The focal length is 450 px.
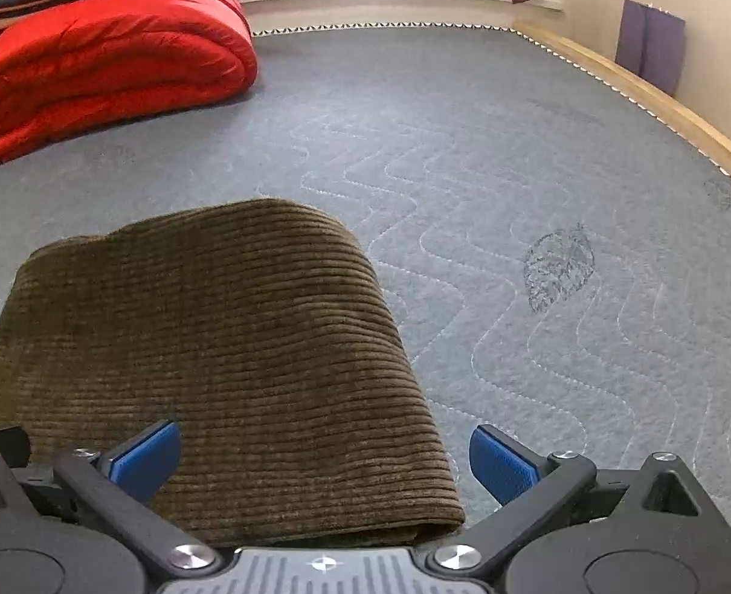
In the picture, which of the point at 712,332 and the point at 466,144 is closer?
the point at 712,332

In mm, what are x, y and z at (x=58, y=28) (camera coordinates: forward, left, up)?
(615, 572, 540)

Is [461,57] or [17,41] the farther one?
[461,57]

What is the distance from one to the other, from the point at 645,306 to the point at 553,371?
0.161 m

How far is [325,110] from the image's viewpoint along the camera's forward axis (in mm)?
743

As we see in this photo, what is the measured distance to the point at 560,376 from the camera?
364 millimetres

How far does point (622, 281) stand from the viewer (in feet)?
1.474

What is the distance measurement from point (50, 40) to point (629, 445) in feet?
3.467

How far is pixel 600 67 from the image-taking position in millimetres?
970

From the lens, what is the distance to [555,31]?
131.4 cm

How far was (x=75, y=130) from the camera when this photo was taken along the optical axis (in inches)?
30.15

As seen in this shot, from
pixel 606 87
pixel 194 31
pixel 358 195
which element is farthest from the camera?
pixel 606 87

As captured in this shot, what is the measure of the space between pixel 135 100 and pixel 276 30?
2.216ft

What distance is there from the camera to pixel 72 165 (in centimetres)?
66.8

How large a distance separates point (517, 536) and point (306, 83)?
935mm

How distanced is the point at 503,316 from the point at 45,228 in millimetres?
612

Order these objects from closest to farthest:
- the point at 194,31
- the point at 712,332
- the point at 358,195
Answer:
the point at 712,332, the point at 358,195, the point at 194,31

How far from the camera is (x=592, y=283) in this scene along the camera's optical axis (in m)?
0.446

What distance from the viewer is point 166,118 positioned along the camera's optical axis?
77.4cm

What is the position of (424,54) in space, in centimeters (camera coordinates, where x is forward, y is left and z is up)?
(101.8, -15.6, 60.8)

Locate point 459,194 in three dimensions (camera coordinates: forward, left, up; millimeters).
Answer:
(553, -118, 128)

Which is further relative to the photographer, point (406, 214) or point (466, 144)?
point (466, 144)

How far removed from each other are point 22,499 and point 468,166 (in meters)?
0.623
